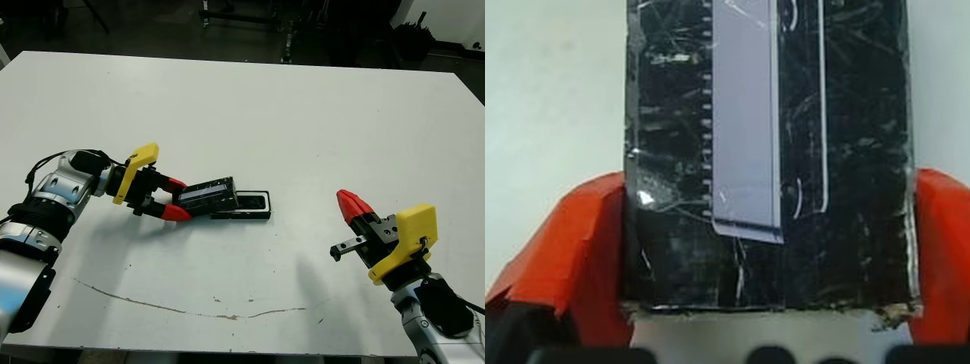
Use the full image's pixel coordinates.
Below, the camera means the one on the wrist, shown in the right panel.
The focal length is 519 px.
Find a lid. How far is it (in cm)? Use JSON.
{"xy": [770, 57], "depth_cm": 10.8}
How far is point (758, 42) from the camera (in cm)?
10.8
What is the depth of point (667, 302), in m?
0.102
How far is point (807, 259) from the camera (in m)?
0.102
